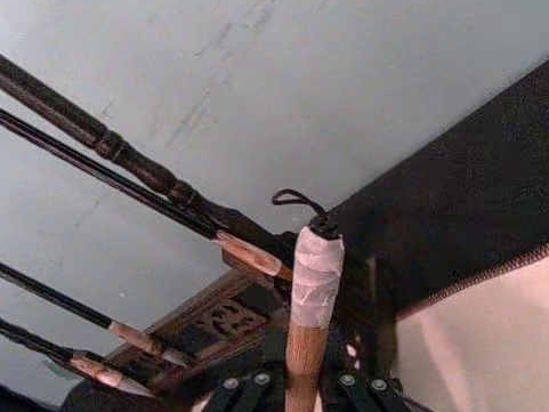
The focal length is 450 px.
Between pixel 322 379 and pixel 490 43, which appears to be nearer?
pixel 322 379

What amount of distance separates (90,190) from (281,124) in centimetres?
22.6

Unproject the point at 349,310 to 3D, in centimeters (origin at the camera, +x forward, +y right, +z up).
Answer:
(26.7, 4.5, -6.2)

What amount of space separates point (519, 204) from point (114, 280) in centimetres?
49.8

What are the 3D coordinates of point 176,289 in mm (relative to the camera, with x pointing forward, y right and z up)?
(588, -127, -108)

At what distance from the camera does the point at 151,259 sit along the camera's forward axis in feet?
1.806

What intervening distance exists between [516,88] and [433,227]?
11.7 centimetres

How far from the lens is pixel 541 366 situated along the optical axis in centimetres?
20.1

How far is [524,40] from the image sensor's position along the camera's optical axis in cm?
30.4

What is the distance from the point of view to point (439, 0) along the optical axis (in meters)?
0.295

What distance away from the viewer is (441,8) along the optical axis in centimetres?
29.8

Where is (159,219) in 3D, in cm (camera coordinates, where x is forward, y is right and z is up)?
(49.5, -12.6, -1.5)

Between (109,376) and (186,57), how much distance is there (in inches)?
10.50

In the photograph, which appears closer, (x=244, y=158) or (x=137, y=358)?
(x=137, y=358)

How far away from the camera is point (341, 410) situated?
0.140 m

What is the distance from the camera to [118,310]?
0.652 m

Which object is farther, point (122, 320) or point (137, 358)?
point (122, 320)

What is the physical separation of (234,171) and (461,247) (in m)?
0.224

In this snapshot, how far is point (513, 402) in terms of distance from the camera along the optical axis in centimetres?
20.3

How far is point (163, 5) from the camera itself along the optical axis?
0.322m

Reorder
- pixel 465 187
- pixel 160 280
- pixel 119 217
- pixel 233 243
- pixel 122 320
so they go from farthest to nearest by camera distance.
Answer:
pixel 122 320, pixel 160 280, pixel 119 217, pixel 465 187, pixel 233 243

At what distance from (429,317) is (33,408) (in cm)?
98.8

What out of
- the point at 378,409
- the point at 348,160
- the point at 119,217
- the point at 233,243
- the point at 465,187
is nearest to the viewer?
the point at 378,409
